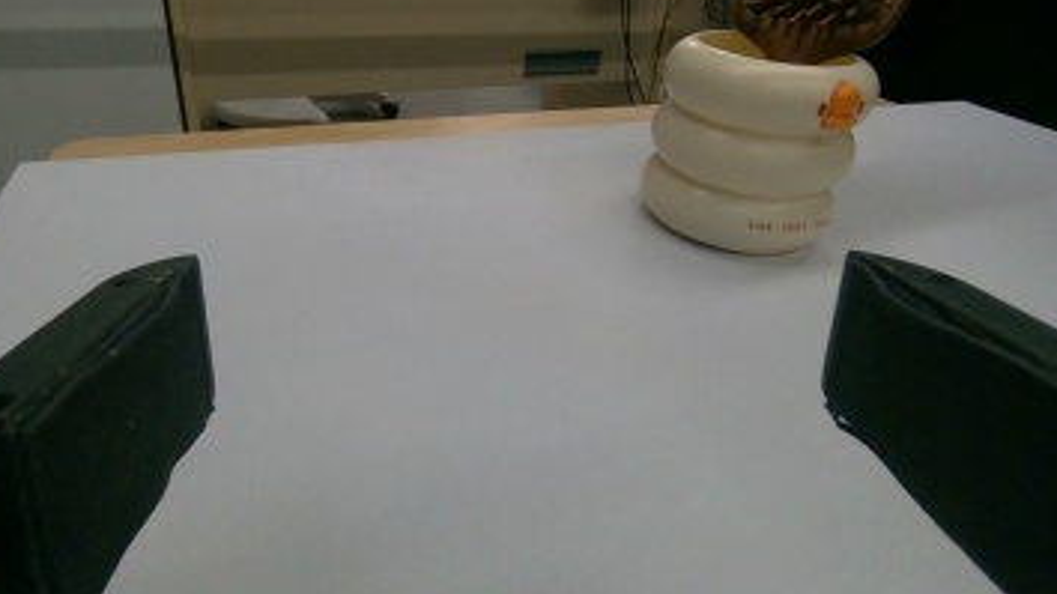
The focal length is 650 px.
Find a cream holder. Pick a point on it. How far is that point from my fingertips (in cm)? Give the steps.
Where the fingertips would meet: pixel (507, 275), depth: about 11.2 cm
Cream holder: pixel (756, 114), depth: about 30.1 cm
Forward = object depth - fingertip depth = 30.1 - 11.2 = 18.9 cm
Right of the fingertips: about 13.5 cm
Down from the fingertips: about -6.4 cm
Total distance = sqrt(forward^2 + right^2 + down^2) = sqrt(18.9^2 + 13.5^2 + (-6.4)^2) = 24.1 cm
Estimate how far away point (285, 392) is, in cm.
23.1
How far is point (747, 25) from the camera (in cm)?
34.6
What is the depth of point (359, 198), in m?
0.371
